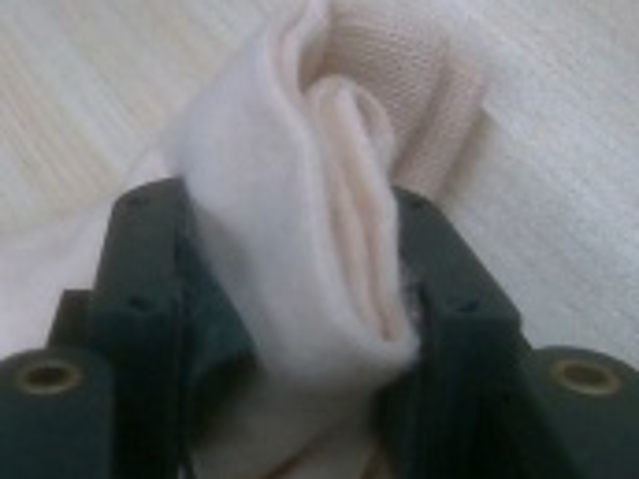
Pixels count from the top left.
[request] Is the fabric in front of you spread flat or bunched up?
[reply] It is bunched up and folded over.
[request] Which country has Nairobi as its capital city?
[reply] Kenya
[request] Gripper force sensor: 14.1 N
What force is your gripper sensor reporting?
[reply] 14.1 N
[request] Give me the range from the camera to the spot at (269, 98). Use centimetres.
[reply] Approximately 9.1 cm
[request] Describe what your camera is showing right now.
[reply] A pale pink piece of knitted fabric is bunched up between two dark gripper fingers above a light-coloured surface with a wood-like grain.
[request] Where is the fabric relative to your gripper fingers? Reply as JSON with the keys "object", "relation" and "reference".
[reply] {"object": "pale pink fabric", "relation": "between", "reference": "dark gripper fingers"}
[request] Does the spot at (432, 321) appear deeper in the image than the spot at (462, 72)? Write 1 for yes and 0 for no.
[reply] 0
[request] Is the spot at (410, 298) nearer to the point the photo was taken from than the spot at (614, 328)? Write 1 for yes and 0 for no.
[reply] 1
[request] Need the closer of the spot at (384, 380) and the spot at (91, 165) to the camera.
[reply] The spot at (384, 380)
